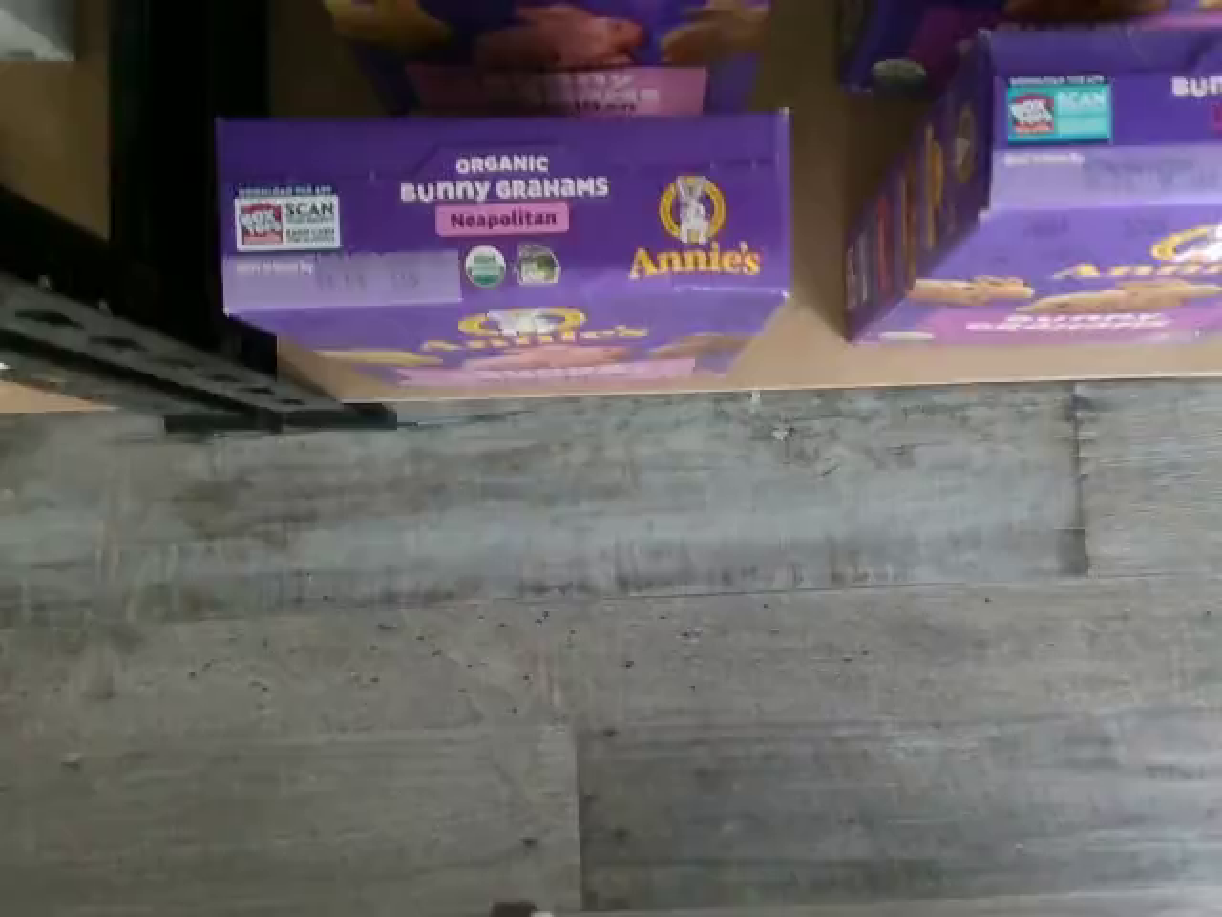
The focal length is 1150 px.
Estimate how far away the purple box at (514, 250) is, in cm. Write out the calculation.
Actual size ≈ 13.4 cm
Endpoints: (224, 255), (789, 246)
Size in pixels = √((789 - 224)² + (255 - 246)²) = 565 px
Distance from the camera = focal length · actual size / size in pixels = 1150 · 13.4 / 565 = 27.3 cm
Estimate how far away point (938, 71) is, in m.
0.447
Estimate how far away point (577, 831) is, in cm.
53.5
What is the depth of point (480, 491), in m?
0.547
